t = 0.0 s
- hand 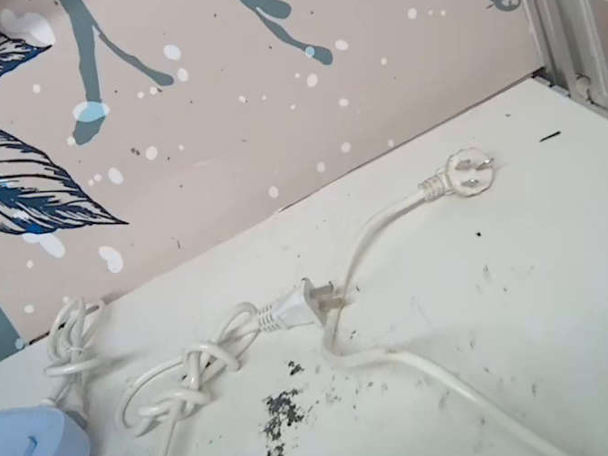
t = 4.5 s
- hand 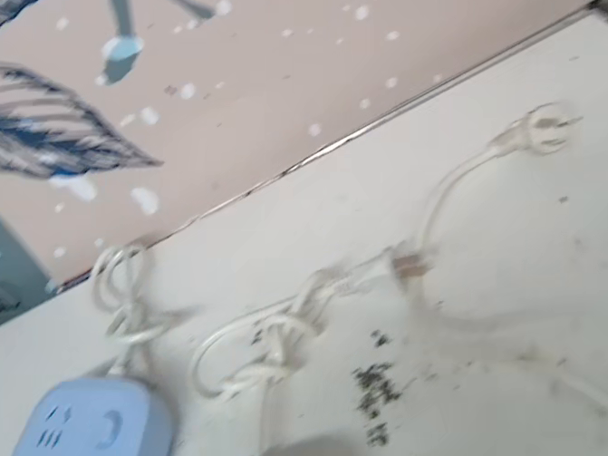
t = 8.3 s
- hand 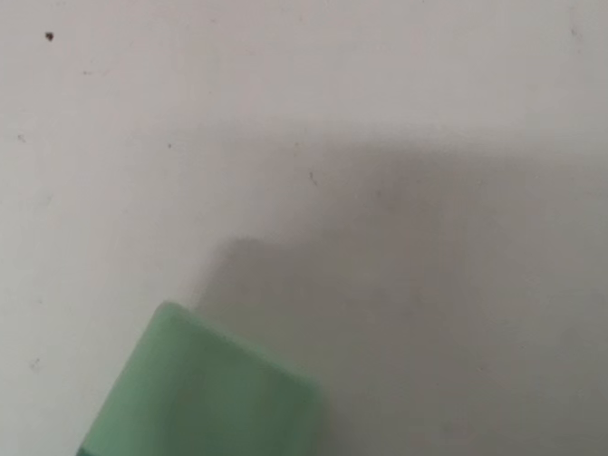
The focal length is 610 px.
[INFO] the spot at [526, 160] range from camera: 0.159 meters.
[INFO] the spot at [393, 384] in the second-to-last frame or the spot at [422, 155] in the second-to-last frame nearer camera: The spot at [393, 384] in the second-to-last frame.
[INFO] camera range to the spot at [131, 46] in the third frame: 0.186 meters.
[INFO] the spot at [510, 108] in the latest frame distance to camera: 0.163 meters.
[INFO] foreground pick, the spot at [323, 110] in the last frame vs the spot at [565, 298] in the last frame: The spot at [565, 298] in the last frame.
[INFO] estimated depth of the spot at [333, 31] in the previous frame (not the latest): 0.502 meters.
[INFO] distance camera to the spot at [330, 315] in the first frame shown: 0.407 meters.
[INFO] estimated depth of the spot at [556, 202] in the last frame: 0.155 meters.
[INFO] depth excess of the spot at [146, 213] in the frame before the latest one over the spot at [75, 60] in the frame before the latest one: 0.091 meters.
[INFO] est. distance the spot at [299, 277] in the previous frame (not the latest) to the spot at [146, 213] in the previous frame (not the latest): 0.189 meters.
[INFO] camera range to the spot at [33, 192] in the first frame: 0.547 meters.
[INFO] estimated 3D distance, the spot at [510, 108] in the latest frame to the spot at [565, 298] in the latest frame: 0.048 meters.
